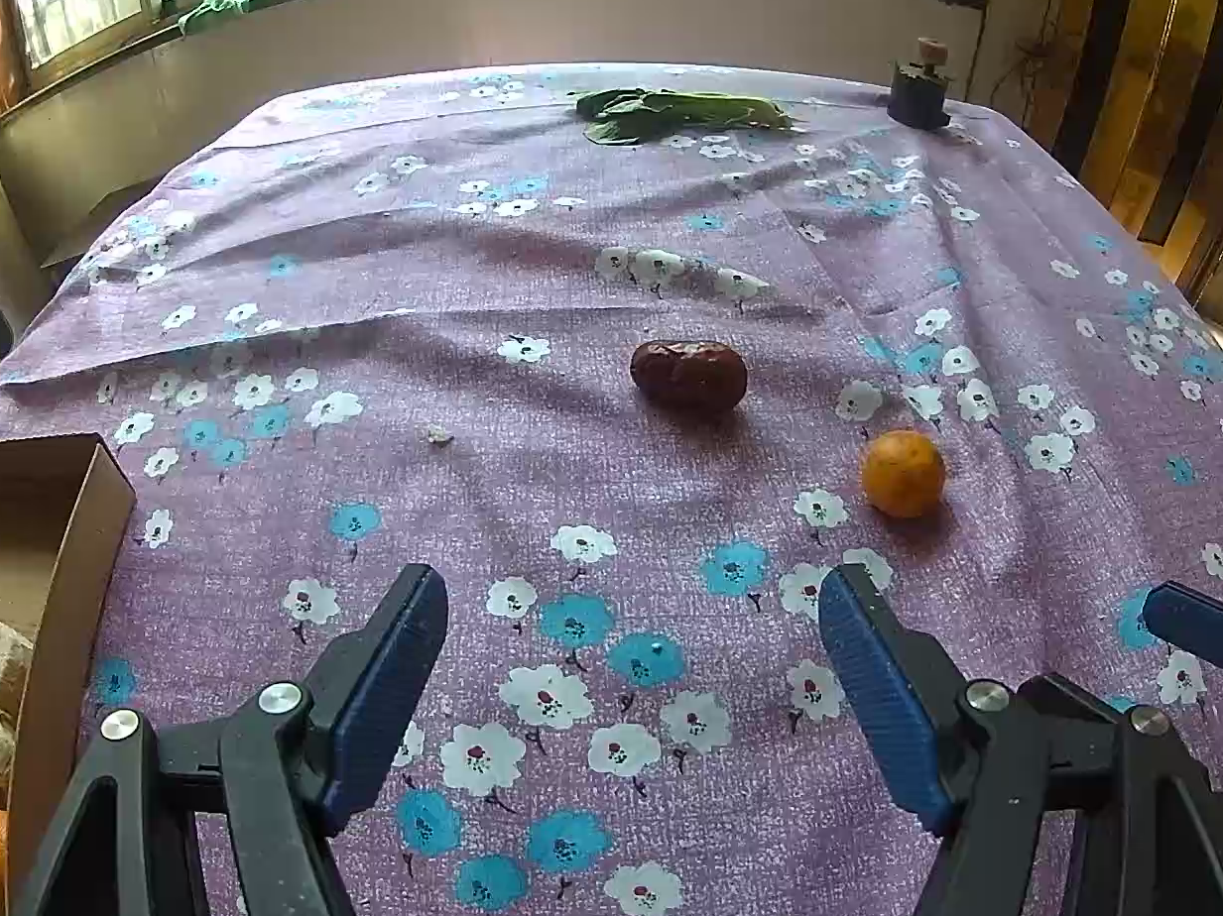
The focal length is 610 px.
1. A person stands across from the camera looking straight at it. To that person, is the dark red jujube on the left or right side of the small orange at x=904, y=474?
A) right B) left
A)
2. In standard pixel coordinates, does the small orange at x=904, y=474 have a larger x-coordinate than the dark red jujube?
A) no B) yes
B)
